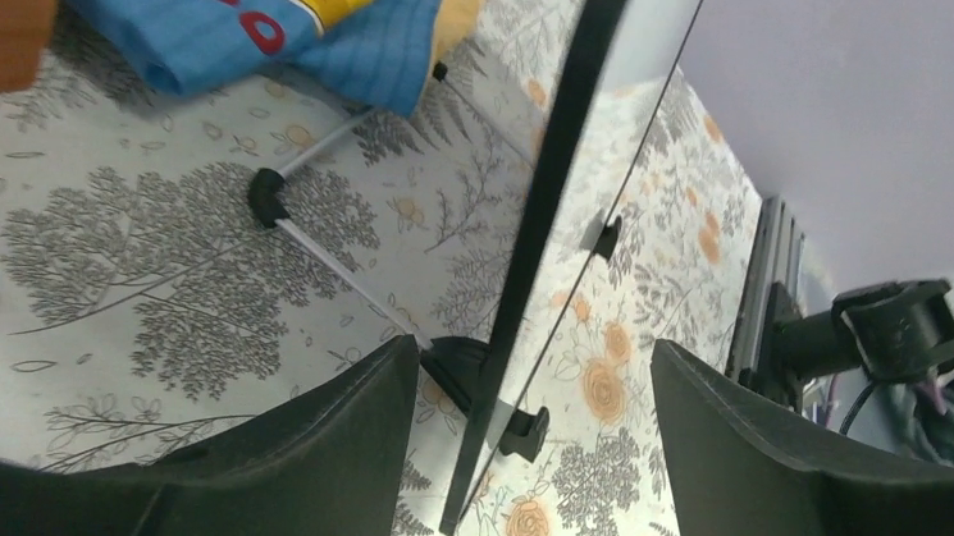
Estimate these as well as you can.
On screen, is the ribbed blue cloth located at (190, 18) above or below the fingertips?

above

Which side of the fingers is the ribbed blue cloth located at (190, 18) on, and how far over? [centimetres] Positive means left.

+12.7

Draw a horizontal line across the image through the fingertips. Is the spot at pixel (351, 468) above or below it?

below

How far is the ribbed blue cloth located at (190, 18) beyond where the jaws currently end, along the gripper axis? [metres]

0.117

